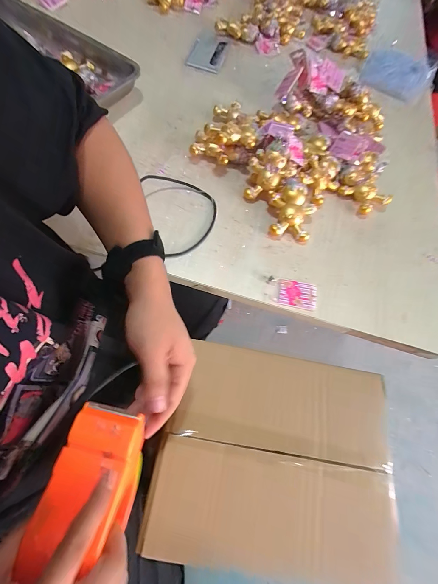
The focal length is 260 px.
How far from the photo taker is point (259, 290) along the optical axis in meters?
0.426

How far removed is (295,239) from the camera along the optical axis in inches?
18.67

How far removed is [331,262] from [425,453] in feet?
3.478

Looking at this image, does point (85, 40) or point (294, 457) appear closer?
point (294, 457)

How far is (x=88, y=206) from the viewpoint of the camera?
330mm

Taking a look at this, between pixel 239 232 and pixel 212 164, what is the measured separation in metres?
0.163

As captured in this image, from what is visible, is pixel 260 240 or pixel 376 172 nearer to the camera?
pixel 260 240

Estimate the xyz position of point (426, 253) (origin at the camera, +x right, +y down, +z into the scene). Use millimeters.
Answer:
(392, -72, 498)

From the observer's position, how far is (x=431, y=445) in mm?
1034

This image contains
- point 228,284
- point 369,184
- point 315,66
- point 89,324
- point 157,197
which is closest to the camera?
point 89,324

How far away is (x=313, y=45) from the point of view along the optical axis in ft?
2.410

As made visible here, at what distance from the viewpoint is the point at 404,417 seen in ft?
3.543

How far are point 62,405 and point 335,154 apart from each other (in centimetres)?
63.1

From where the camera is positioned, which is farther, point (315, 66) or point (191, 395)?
point (315, 66)

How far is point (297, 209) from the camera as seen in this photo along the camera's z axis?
47.4 centimetres

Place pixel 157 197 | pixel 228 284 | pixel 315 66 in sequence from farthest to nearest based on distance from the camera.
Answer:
pixel 315 66
pixel 157 197
pixel 228 284

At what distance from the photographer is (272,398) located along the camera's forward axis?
0.391 metres

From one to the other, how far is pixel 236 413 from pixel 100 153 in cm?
37.9

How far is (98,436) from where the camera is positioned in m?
0.242

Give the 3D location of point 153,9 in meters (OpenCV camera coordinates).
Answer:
(-0.173, -0.750, 0.703)

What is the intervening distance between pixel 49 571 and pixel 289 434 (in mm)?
288

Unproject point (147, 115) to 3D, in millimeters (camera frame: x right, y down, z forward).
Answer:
(-150, -371, 555)

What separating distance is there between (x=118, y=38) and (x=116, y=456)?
3.309 feet
